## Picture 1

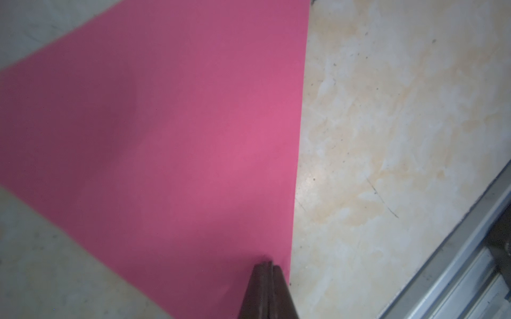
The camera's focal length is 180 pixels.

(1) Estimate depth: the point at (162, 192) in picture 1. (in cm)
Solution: 8.1 centimetres.
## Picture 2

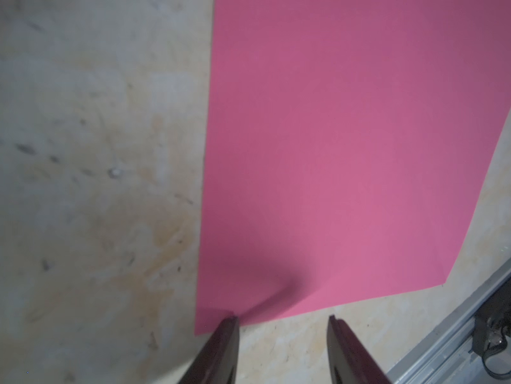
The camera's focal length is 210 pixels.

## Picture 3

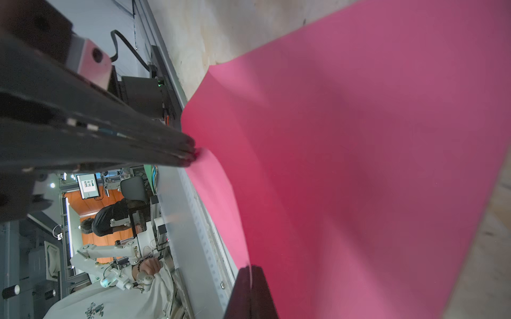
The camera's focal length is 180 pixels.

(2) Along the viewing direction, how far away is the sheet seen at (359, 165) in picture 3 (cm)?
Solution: 8.1 centimetres.
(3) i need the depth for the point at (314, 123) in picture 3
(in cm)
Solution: 9.3 centimetres.
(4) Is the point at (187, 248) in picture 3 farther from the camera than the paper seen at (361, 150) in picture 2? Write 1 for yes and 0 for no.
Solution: 1
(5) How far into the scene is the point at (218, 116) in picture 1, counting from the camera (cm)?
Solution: 8.5 centimetres.
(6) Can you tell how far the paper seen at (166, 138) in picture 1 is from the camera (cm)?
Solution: 8.1 centimetres.
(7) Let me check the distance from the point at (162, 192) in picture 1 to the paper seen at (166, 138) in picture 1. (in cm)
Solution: 2.3 centimetres.
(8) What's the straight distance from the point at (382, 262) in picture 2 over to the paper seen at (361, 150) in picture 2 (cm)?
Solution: 6.8 centimetres.
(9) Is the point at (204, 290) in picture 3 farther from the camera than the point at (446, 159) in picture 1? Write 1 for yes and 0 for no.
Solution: 1
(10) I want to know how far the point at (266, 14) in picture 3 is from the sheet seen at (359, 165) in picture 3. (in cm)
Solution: 10.2 centimetres.
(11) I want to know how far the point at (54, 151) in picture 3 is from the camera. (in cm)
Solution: 6.0 centimetres.
